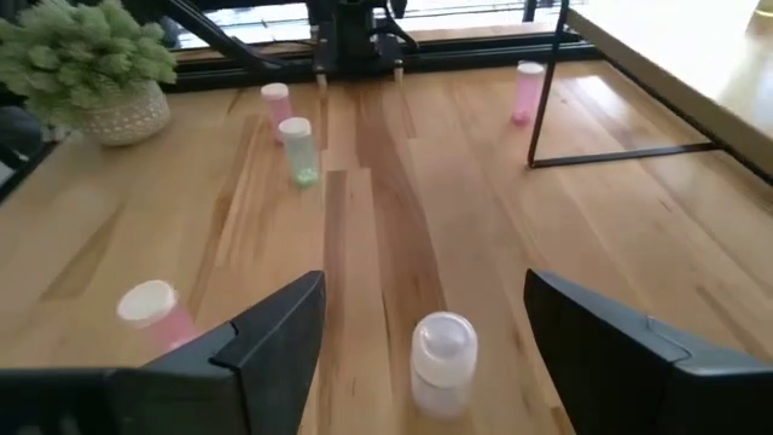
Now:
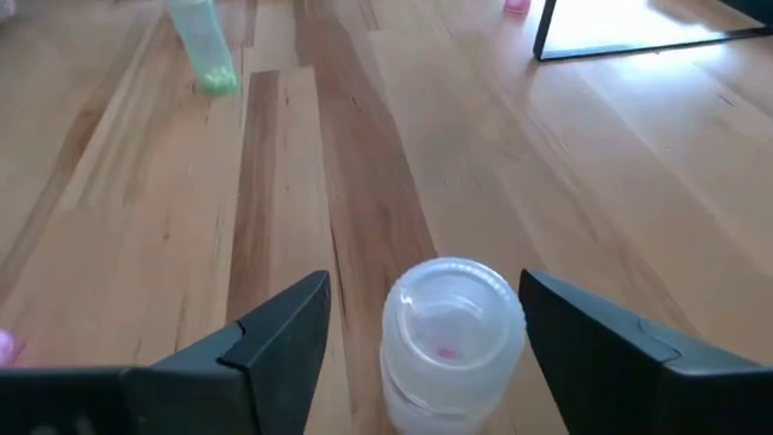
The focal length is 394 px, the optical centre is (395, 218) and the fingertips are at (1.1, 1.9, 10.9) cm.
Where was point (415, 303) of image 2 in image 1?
[428, 333]
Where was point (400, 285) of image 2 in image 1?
[421, 324]
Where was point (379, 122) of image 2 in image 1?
[414, 214]
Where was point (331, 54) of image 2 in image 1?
[381, 158]
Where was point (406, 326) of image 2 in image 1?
[423, 343]
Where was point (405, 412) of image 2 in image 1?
[424, 393]
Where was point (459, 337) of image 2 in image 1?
[448, 350]
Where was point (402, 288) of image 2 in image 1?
[422, 325]
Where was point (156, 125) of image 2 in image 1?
[267, 208]
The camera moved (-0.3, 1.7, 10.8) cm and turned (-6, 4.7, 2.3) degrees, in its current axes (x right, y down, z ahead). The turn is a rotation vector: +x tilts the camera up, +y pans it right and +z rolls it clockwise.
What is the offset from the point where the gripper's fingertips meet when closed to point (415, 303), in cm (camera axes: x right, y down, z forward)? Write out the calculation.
In image 1: (428, 333)
Lens distortion: small, but the parallax is too slight for a reliable depth
Depth by eye ≈ 9.1 cm
Right of the camera = (x - centre x) * depth / focal length = (415 - 395) * 9.1 / 394 = 0.5 cm
Down from the camera = (y - centre y) * depth / focal length = (303 - 218) * 9.1 / 394 = 2.0 cm
From the fingertips = (right, down, depth) - fingertips = (0.5, 2.0, 9.1) - (1.1, 1.9, 10.9) = (-0.6, 0.1, -1.8) cm
Would closing now pinch that exact spot? yes
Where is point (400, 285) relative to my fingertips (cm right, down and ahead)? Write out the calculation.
In image 1: (421, 324)
Lens distortion: small
Without the rotation = (421, 324) rotated by (6, -4.7, -2.3) degrees = (392, 280)
Disparity in x = 392 - 400 = -8 px, too small to triangulate
Depth by eye ≈ 9.2 cm
Right of the camera = (x - centre x) * depth / focal length = (400 - 395) * 9.2 / 394 = 0.1 cm
Down from the camera = (y - centre y) * depth / focal length = (285 - 218) * 9.2 / 394 = 1.6 cm
From the fingertips = (right, down, depth) - fingertips = (0.1, 1.6, 9.2) - (1.1, 1.9, 10.9) = (-1.0, -0.3, -1.7) cm
Would closing now pinch that exact spot? yes
